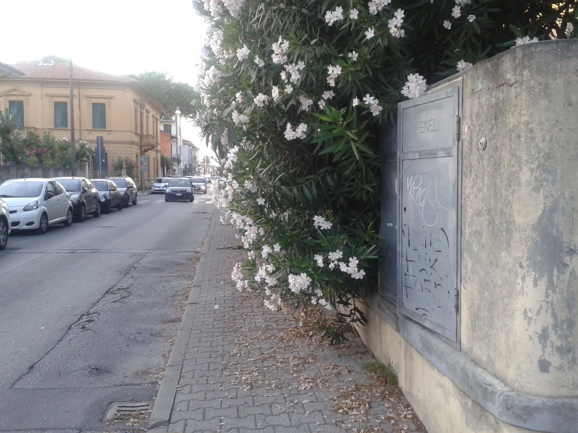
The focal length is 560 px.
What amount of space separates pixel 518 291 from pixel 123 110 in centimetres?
5332

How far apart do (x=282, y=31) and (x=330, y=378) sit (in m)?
3.10

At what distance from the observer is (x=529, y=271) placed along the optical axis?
2.89 meters

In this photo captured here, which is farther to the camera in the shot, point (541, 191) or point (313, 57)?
point (313, 57)

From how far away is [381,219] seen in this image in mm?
5227

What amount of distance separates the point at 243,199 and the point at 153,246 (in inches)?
376

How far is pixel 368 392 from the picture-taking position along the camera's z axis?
4719 mm

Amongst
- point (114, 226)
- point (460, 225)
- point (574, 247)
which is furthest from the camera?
point (114, 226)

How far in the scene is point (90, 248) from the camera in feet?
46.0

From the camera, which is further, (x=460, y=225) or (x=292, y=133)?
(x=292, y=133)

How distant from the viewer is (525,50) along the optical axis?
2.90m

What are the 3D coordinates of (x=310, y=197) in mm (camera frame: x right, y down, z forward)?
(187, -167, 4875)

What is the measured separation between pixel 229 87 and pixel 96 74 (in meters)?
52.6

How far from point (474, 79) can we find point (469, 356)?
5.44 ft

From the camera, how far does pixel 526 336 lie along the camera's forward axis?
9.54 feet

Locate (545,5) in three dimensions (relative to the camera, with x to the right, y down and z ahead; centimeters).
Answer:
(215, -177, 472)

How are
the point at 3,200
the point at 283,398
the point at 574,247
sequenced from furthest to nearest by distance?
the point at 3,200
the point at 283,398
the point at 574,247

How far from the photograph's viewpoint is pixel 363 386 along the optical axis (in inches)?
191

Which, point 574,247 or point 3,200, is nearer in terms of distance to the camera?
point 574,247

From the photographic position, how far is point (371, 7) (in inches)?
172

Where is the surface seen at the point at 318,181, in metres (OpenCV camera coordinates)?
(0.27, -0.31, 5.05)

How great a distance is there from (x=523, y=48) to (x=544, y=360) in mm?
1611

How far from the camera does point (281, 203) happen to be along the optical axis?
17.0 ft
